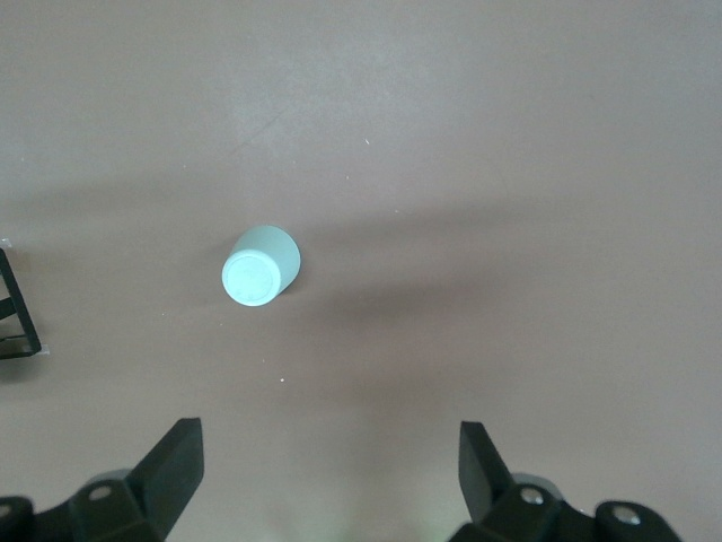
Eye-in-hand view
**Question:** Measure the sideways offset of the pale mint green cup at [263, 267] from the jaws.
**Answer:** 8.1 centimetres to the left

**Question:** How far does the camera sit from the pale mint green cup at [263, 267]?
**Answer:** About 41.0 centimetres

